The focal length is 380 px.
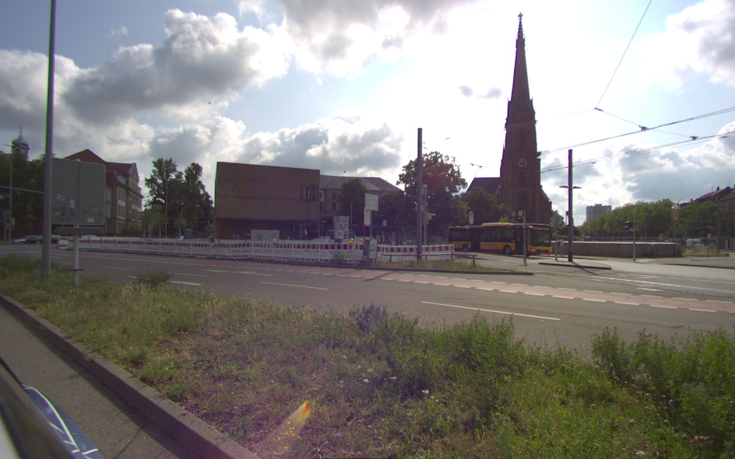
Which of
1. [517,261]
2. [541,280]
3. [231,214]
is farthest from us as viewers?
[231,214]

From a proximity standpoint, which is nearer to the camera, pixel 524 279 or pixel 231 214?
pixel 524 279

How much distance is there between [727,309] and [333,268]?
13.6 meters

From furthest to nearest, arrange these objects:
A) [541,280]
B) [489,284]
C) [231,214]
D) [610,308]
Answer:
[231,214] > [541,280] > [489,284] > [610,308]

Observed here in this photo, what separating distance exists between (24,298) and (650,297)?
1459 centimetres

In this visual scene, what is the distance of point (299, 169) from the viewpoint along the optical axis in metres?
34.7

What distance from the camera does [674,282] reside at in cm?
1402

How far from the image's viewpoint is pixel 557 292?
1075 cm

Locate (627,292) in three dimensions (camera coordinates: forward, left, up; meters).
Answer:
(11.09, -7.71, -1.80)

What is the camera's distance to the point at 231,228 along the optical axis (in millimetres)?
35852

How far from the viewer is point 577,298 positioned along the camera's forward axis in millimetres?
9804

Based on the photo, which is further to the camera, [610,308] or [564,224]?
[564,224]

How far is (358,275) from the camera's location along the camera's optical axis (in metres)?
14.7

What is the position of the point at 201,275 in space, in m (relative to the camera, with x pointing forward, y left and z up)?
(15.08, 6.32, -1.83)

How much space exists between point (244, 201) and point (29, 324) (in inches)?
1079

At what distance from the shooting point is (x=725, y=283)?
46.0ft

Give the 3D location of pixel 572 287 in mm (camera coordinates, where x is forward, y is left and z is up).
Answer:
(12244, -6740, -1829)

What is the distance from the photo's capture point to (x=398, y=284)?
12271 mm

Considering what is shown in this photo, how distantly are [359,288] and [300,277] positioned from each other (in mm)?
3782

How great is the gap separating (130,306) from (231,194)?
86.2 ft

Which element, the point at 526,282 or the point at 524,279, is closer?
the point at 526,282

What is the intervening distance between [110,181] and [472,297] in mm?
9982

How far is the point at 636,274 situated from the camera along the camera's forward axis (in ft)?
58.8
